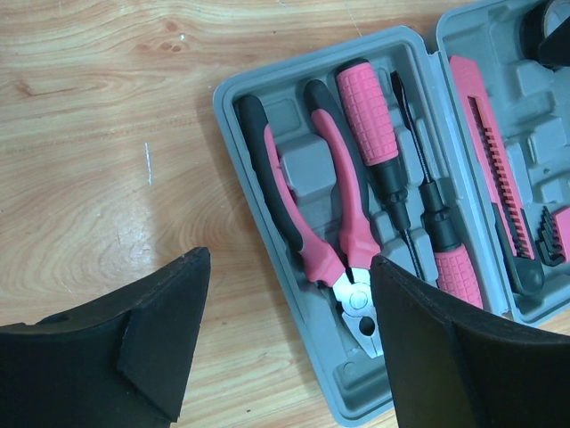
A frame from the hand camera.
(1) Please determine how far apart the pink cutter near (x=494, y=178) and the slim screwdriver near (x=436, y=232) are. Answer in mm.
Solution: 54 mm
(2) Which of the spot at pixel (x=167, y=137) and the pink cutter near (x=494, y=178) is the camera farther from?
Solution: the pink cutter near (x=494, y=178)
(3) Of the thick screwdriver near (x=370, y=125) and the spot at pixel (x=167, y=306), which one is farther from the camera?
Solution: the thick screwdriver near (x=370, y=125)
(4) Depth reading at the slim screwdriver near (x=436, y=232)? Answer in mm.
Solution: 206 mm
